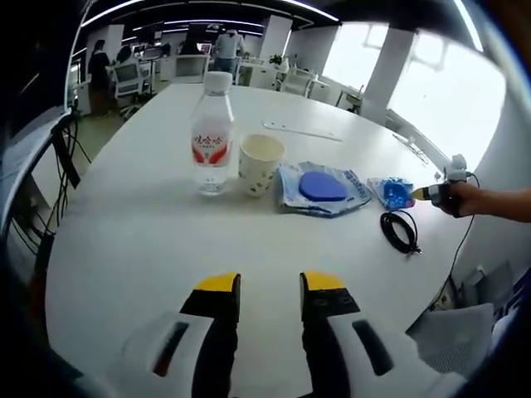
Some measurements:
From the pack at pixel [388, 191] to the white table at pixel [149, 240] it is 489mm.
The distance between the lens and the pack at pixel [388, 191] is 364mm.
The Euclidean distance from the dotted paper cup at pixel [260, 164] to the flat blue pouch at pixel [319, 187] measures 144mm.
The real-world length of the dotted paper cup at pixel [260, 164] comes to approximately 96mm.
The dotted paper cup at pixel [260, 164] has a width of 54mm.
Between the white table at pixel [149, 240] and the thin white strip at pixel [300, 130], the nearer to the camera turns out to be the white table.
